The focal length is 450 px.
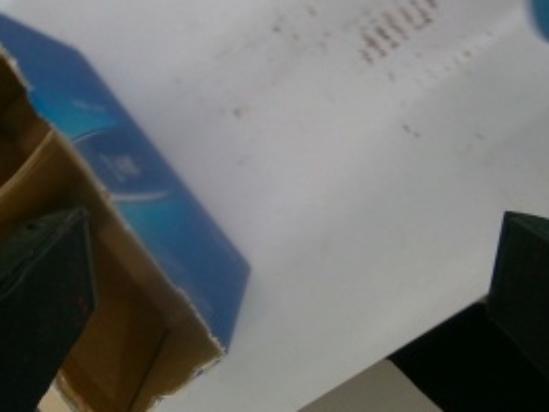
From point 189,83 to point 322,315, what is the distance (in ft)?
0.780

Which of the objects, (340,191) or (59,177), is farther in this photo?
(340,191)

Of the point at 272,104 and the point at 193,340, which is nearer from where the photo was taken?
the point at 193,340

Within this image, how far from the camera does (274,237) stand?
403mm

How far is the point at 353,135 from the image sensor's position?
38.8cm

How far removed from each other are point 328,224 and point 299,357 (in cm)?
12.8

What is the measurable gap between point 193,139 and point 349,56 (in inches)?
5.86

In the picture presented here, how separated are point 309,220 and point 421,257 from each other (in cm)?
10.4

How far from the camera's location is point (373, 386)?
1154mm

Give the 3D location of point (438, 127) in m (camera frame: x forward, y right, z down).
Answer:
(0.387, 0.137, -0.067)

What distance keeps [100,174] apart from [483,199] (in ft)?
1.038

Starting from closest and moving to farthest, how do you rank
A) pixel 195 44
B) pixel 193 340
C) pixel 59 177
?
1. pixel 59 177
2. pixel 193 340
3. pixel 195 44

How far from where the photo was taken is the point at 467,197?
1.303 ft

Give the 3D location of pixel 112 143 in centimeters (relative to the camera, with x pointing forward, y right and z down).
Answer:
(29.5, -10.9, -4.2)

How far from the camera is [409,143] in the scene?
1.277 feet

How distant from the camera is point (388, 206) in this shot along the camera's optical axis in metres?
0.398

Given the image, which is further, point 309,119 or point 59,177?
point 309,119

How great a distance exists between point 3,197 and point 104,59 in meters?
0.175

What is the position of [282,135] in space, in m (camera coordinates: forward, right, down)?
(0.388, 0.006, -0.061)

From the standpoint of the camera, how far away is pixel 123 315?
0.349 metres

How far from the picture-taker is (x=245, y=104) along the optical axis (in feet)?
1.259

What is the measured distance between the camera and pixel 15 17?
0.371 m

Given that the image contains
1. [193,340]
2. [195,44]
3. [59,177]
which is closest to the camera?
[59,177]
